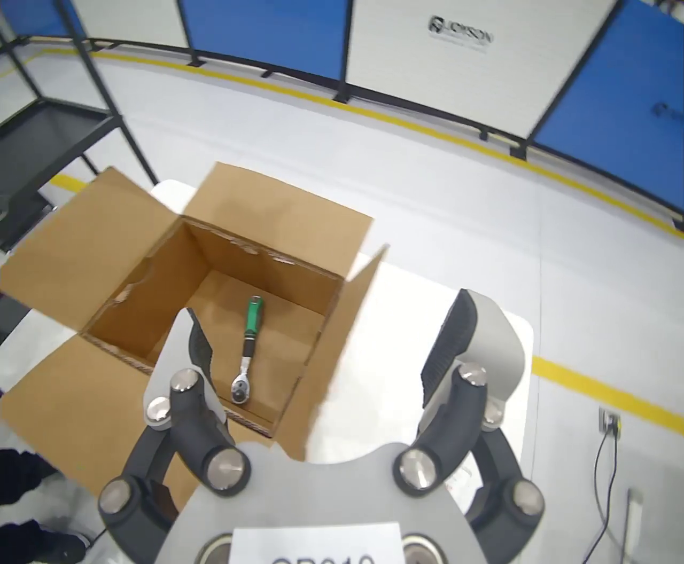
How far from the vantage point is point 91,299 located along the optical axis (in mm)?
344

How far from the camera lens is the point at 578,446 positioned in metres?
1.017

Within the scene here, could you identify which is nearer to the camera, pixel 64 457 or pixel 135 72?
pixel 64 457

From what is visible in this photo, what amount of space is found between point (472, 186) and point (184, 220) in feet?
6.078

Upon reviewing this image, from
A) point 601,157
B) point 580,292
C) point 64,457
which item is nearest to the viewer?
point 64,457

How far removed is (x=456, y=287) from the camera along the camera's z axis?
1353 millimetres

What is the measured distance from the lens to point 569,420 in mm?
1070

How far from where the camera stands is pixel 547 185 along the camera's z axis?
1.827 metres

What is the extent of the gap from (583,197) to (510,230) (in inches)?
33.30

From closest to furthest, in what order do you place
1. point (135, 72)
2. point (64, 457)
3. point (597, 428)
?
1. point (64, 457)
2. point (597, 428)
3. point (135, 72)

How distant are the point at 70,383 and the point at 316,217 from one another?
0.376 metres

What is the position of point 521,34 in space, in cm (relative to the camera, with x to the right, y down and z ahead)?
(114.8, -153.0, 142.8)

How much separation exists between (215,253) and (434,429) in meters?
0.499

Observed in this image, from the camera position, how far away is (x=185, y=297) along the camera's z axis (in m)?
0.516

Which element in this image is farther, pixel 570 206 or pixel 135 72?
pixel 135 72

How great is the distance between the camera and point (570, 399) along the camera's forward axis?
111.9 cm

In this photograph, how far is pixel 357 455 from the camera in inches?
16.65

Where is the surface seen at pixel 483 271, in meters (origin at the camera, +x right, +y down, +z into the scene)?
(0.815, -0.054, 1.412)

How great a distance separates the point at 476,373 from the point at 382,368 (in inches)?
17.30

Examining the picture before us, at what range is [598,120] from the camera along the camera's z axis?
158.1 cm

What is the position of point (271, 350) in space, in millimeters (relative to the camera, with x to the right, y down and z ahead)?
(-119, 130, 483)

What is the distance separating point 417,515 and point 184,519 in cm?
4.7

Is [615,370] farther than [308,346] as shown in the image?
Yes
